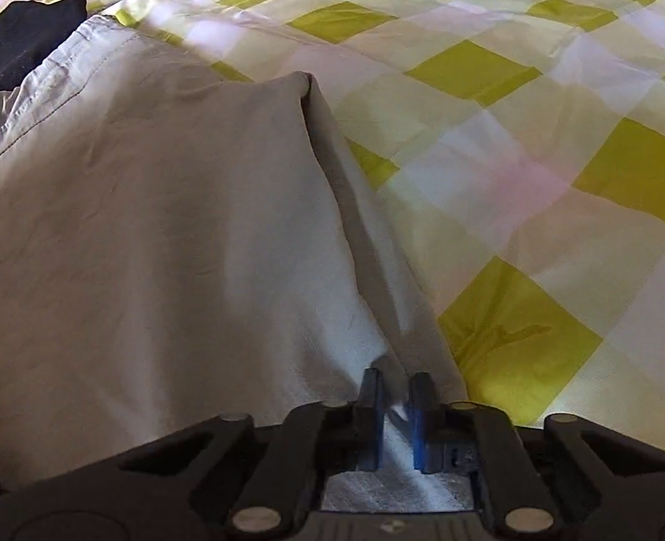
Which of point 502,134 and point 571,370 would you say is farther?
point 502,134

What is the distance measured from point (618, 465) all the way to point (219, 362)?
126 millimetres

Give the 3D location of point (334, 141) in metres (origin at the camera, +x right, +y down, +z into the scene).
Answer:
(0.000, -0.055, 0.194)

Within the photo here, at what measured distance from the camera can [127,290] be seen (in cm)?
18.6

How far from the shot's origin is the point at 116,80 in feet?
0.899

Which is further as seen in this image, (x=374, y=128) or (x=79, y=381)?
(x=374, y=128)

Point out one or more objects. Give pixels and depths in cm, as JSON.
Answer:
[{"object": "pale beige cotton pants", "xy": [152, 239], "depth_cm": 19.6}, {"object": "yellow-green checked bedspread", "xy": [604, 166], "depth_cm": 17.8}]

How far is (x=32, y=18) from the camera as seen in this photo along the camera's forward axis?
376 millimetres

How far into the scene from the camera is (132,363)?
6.58 inches

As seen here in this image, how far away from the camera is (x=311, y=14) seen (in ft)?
0.974

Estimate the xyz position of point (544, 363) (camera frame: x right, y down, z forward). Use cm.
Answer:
(6.9, 3.1, 14.0)

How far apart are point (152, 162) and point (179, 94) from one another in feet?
0.167

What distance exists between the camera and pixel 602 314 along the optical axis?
0.143 meters

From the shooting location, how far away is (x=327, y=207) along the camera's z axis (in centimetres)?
17.7

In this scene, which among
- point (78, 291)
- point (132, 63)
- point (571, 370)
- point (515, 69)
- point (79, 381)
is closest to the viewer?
point (571, 370)

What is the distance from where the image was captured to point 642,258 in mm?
149

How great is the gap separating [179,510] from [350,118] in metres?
0.190

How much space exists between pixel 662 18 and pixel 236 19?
32.8cm
